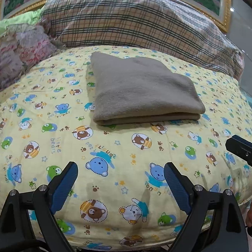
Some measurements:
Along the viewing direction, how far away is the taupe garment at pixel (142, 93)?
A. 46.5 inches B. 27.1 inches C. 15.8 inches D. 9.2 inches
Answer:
D. 9.2 inches
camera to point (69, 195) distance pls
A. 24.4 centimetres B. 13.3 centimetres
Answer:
B. 13.3 centimetres
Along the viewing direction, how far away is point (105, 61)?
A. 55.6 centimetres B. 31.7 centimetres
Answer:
B. 31.7 centimetres
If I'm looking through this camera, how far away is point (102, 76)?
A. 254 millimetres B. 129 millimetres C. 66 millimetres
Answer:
A. 254 millimetres
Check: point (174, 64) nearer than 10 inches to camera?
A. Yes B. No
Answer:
B. No
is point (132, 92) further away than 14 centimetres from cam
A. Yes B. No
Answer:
A. Yes
